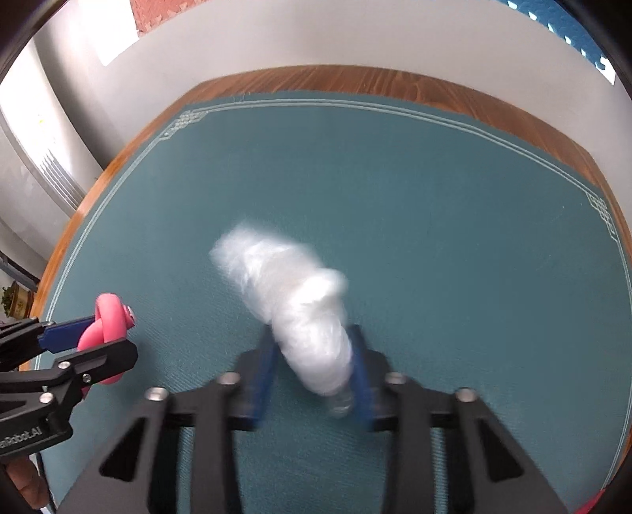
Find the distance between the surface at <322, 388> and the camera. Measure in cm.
9.2 cm from the camera.
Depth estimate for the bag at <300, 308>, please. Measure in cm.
10.0 cm or so.
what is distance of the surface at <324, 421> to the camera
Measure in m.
Somewhere near 0.108 m.
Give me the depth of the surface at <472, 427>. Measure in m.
Close to 0.048 m.
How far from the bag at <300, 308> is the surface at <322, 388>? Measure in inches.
approx 1.4 in
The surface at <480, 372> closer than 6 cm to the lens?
no
